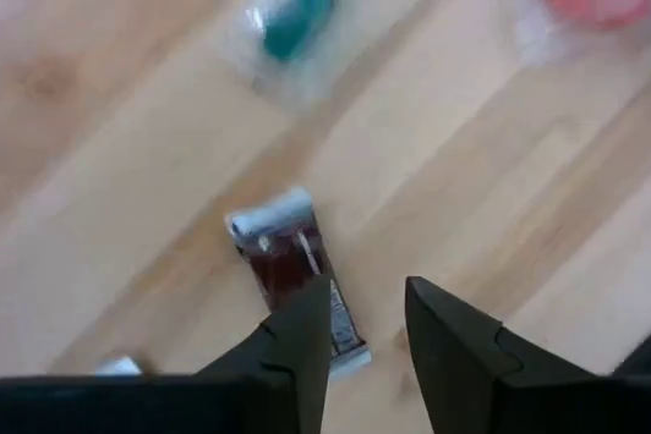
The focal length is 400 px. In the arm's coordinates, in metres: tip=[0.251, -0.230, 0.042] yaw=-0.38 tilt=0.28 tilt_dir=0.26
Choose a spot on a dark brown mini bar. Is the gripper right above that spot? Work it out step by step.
Dark brown mini bar: at (294, 264)
Spot straight below the gripper: (334, 251)
Gap right in the picture ≈ -0.016 m
Gap up in the picture ≈ -0.002 m
Picture right, in the arm's axes = (cos(yaw), sin(yaw)) = (cos(-0.38), sin(-0.38)) = (0.929, -0.371)
Picture up, in the arm's axes = (-sin(yaw), cos(yaw)) = (0.371, 0.929)
Move = gap right * picture right + gap up * picture up = -0.016 * (0.929, -0.371) + (-0.002) * (0.371, 0.929) = (-0.016, 0.004) m
Target = tip + move = (0.251, -0.230) + (-0.016, 0.004) = (0.235, -0.226) m
Distance to move = sqrt((-0.016)^2 + 0.004^2) = 0.016 m
Lined up (within 0.02 m)? 0.016 < 0.02, so yes
